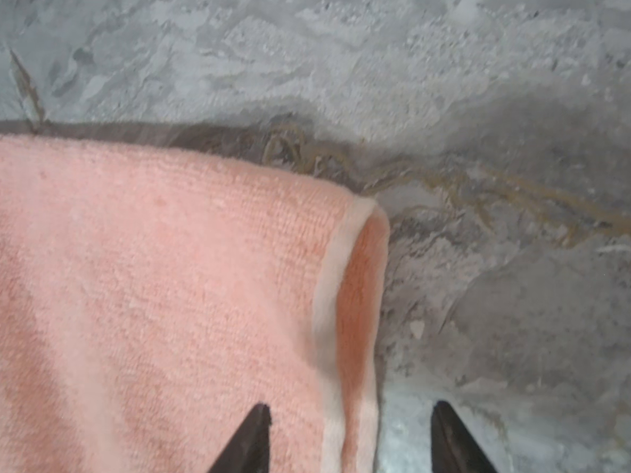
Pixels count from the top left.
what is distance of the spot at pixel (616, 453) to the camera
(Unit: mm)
102 millimeters
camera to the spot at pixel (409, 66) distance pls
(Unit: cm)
12.6 centimeters
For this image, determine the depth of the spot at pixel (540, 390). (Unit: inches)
4.3 inches
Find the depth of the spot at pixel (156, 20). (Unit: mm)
172 millimeters
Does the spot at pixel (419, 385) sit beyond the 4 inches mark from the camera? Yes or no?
yes
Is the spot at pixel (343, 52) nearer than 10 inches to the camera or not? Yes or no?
yes
